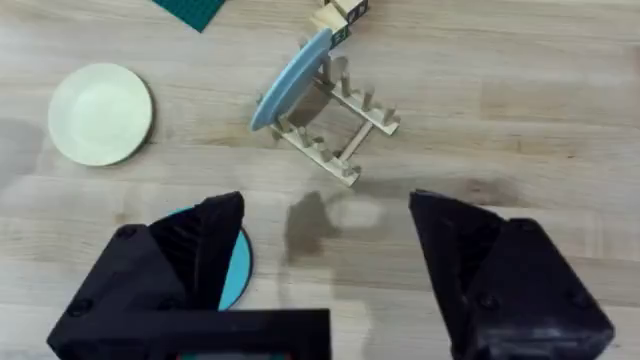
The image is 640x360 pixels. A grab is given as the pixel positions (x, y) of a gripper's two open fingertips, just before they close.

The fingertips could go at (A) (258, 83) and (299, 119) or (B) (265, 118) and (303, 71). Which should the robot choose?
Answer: A

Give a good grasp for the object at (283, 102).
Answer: [[271, 80], [310, 97]]

